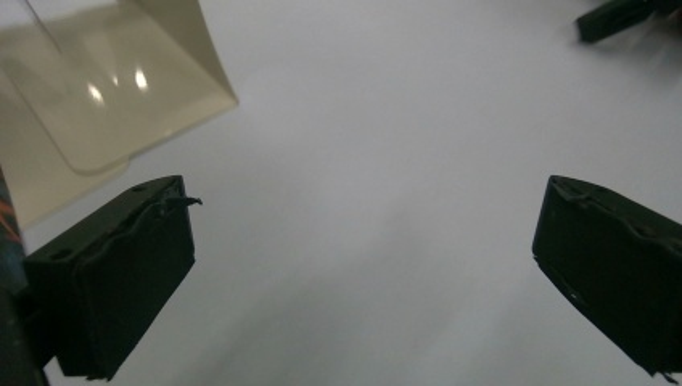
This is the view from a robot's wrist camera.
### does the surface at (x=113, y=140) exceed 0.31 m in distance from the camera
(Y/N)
N

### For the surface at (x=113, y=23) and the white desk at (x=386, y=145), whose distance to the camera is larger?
the surface at (x=113, y=23)

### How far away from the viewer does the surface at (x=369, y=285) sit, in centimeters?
14.6 cm

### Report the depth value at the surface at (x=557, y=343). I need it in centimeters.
14.0 cm

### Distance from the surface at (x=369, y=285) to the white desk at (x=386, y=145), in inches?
3.1 in

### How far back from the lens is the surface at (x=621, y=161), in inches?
7.8 in

